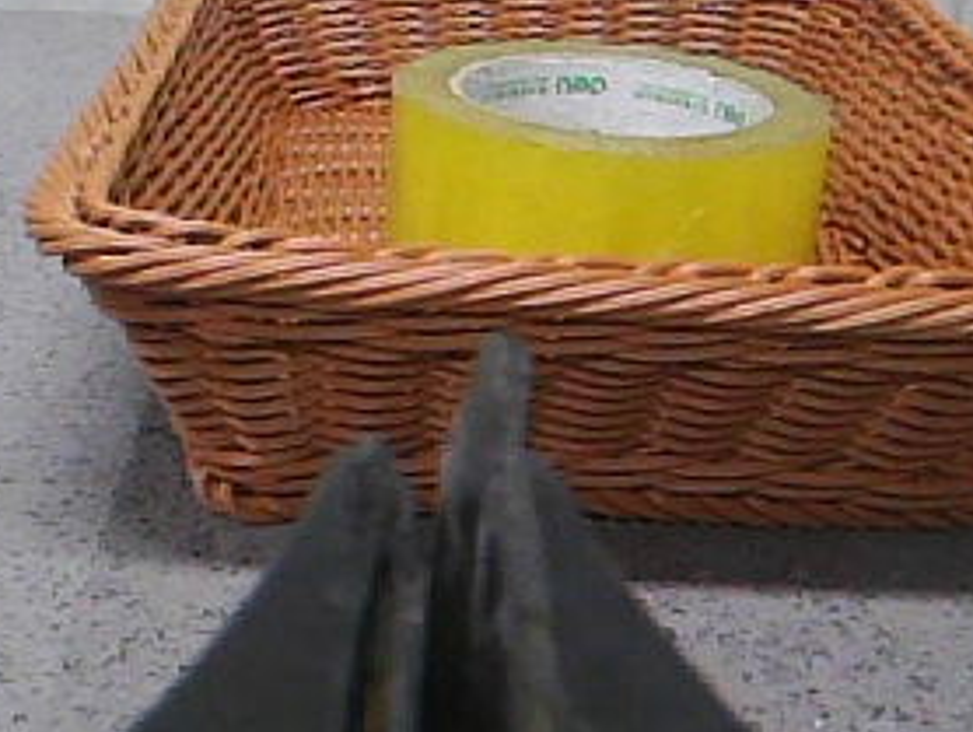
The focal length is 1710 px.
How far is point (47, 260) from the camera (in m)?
0.484
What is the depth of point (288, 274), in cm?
29.6
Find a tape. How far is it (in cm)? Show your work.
Location: (565, 148)
Opposite edges: (394, 142), (828, 157)
Apparent span = sqrt((828 - 394)^2 + (157 - 142)^2) = 434 px
Physical span: about 10.5 cm
Distance = focal length * physical span / apparent span = 1710 * 10.5 / 434 = 41.4 cm
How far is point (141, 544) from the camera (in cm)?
33.7
